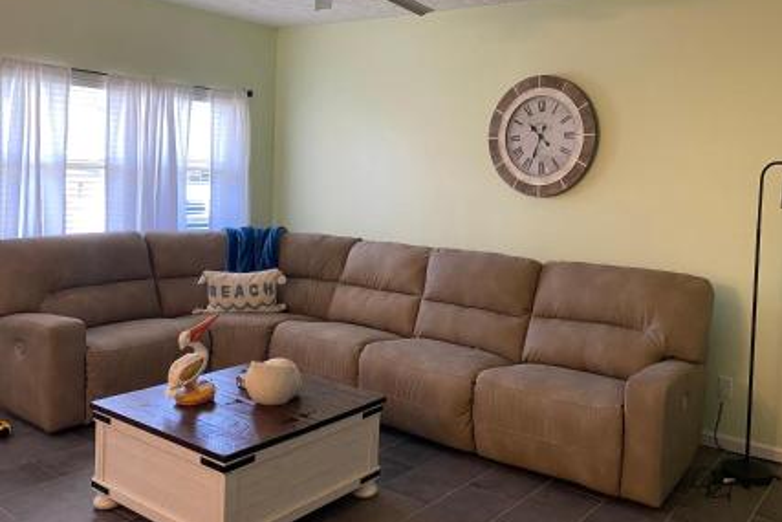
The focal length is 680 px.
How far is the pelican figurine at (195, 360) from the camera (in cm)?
275.2
